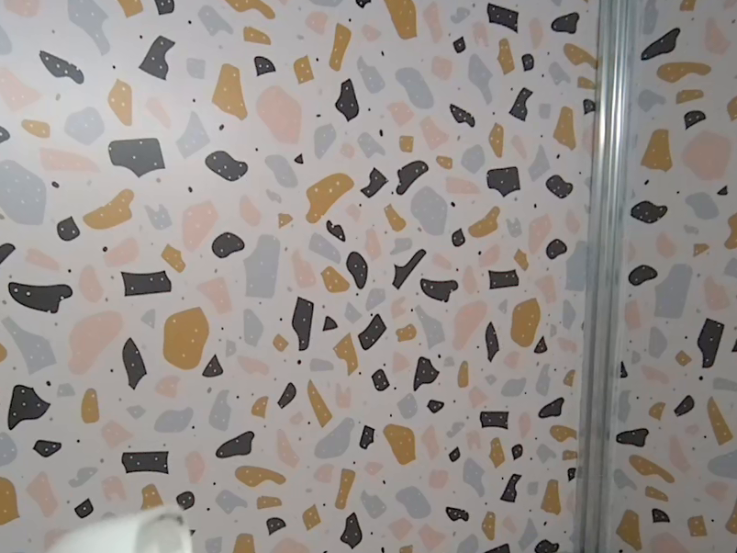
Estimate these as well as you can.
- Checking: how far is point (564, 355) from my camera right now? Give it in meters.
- around 0.978 m
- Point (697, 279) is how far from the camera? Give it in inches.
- around 35.8 in
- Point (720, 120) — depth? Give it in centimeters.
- around 90.6 cm
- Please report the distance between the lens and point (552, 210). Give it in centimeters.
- around 96.0 cm
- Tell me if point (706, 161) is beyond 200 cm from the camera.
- no
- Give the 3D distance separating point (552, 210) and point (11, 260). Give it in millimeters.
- around 717 mm
